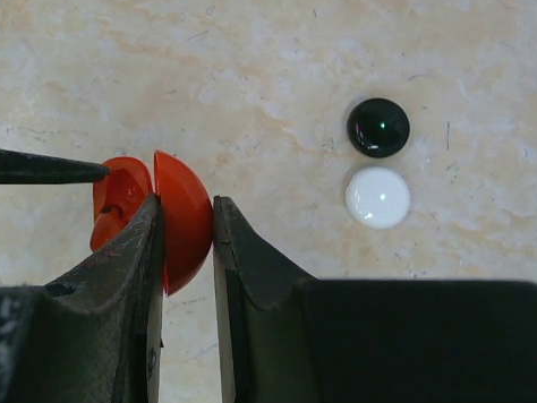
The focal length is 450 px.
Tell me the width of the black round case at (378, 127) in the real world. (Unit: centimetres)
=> 4.8cm.
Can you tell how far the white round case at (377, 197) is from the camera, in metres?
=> 0.342m.
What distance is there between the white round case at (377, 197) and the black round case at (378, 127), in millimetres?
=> 55mm.
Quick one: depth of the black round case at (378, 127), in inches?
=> 13.8in.
